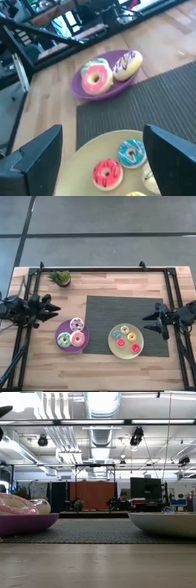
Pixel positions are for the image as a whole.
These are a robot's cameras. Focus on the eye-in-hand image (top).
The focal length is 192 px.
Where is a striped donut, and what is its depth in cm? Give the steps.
Position in the image: (126, 63)
Edges: (114, 78), (140, 53)
Apparent size = sqrt((140 - 114)^2 + (78 - 53)^2) = 36 px
True size ≈ 8.1 cm
Depth = focal length * true size / apparent size = 192 * 8.1 / 36 = 43.2 cm
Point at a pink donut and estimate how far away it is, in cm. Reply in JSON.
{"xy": [95, 77], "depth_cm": 47.9}
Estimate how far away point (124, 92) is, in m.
0.449
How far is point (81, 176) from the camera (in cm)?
32.6
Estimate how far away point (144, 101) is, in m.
0.400
